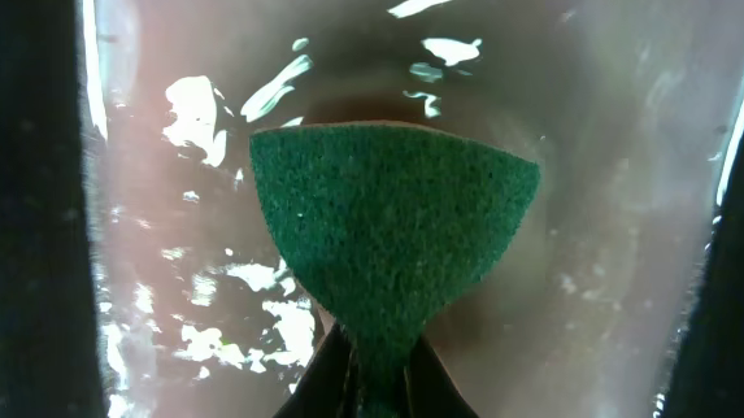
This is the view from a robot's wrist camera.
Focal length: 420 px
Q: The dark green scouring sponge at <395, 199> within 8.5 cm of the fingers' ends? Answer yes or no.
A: Yes.
